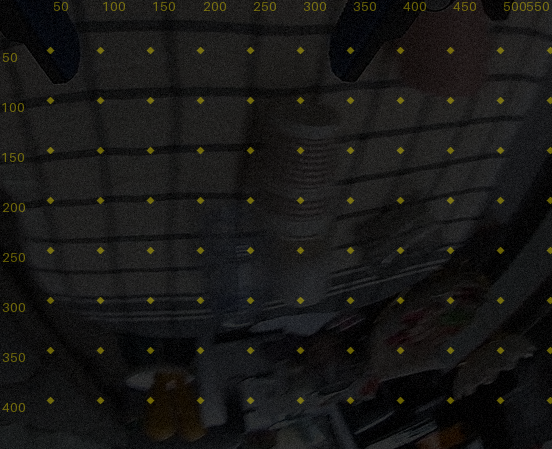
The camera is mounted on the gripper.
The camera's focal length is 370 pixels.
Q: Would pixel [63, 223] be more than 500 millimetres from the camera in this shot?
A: No.
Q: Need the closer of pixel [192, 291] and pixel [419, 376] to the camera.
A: Pixel [192, 291].
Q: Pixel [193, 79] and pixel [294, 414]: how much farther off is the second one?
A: 2446 millimetres.
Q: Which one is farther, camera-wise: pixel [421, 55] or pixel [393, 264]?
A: Pixel [393, 264].
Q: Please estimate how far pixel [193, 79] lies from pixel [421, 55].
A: 161 millimetres.
